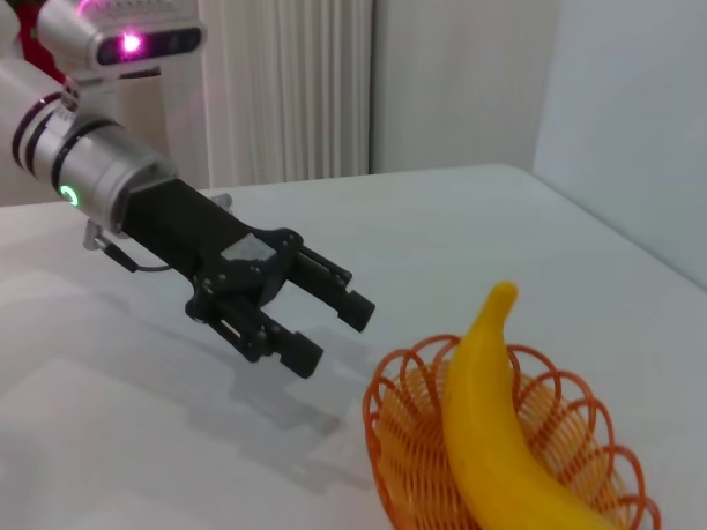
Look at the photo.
Estimate the camera's range to point (263, 473). Report lengths in centimeters. Digits only. 37.7
For point (144, 113) and point (53, 315), which is farther from the camera? point (144, 113)
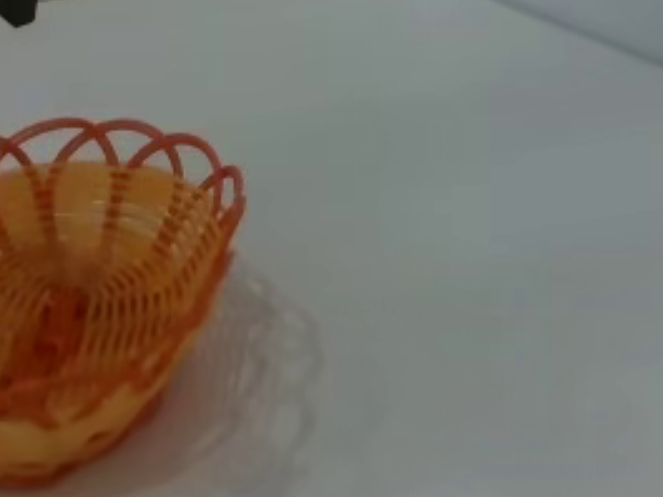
Estimate the camera's range to point (440, 445). Report lengths in centimeters. Digits only. 42.8
For point (156, 269) and point (543, 146), which is farther from the camera? point (543, 146)
